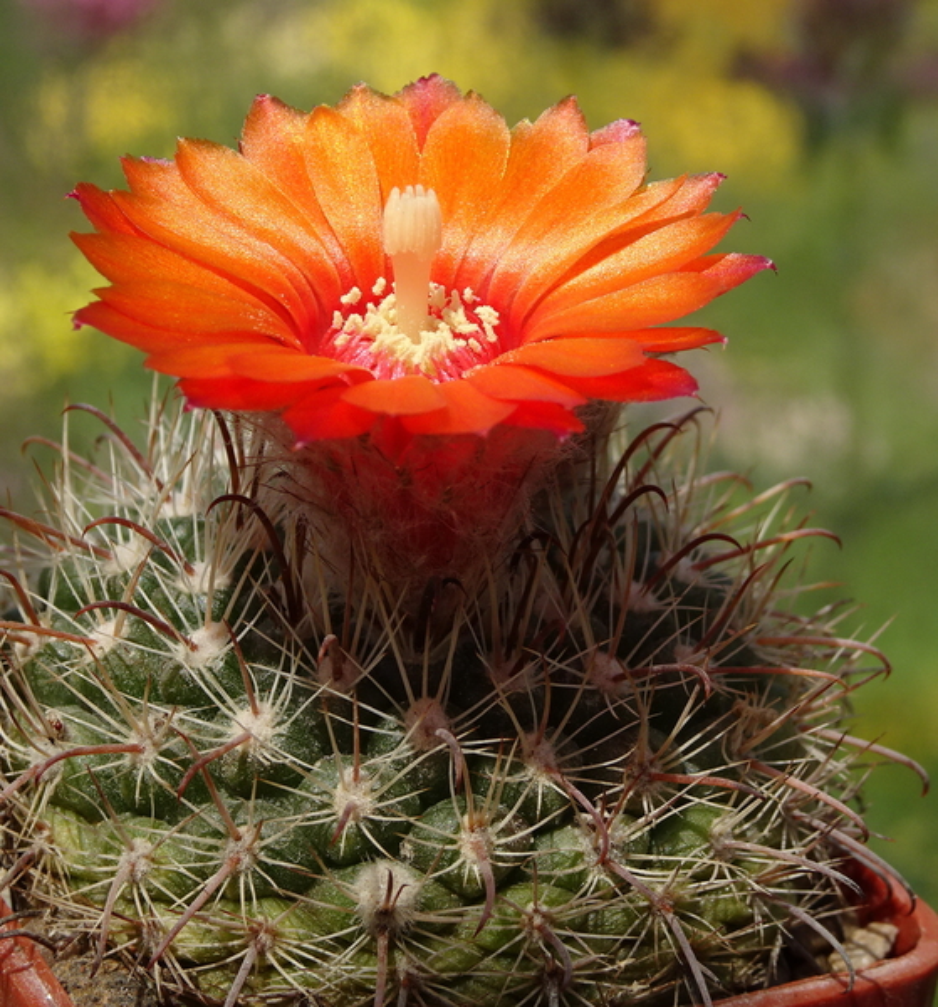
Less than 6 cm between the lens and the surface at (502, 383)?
No.

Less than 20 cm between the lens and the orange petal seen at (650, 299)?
Yes.

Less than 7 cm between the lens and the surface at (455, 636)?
No.

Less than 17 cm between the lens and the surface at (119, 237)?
Yes.

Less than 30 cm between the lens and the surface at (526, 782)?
Yes.

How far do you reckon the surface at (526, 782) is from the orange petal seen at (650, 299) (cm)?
roughly 3.4 cm

